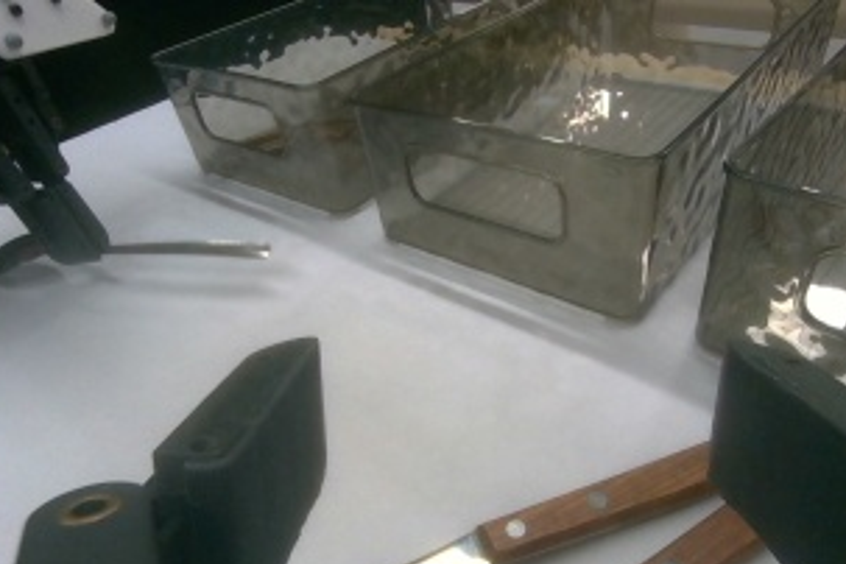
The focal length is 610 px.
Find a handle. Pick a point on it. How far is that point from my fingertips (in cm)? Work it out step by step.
Where the fingertips would meet: at (510, 370), depth ≈ 11.2 cm
Handle: at (657, 487), depth ≈ 18.8 cm
Ahead = object depth - fingertip depth = 18.8 - 11.2 = 7.6 cm
Right of the fingertips ≈ 5.1 cm
Down from the fingertips ≈ 4.1 cm
Total distance = √(ahead² + right² + down²) = √(7.6² + 5.1² + 4.1²) = 10.0 cm
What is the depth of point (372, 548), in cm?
19.5
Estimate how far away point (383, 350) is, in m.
0.264
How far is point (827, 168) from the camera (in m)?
0.312
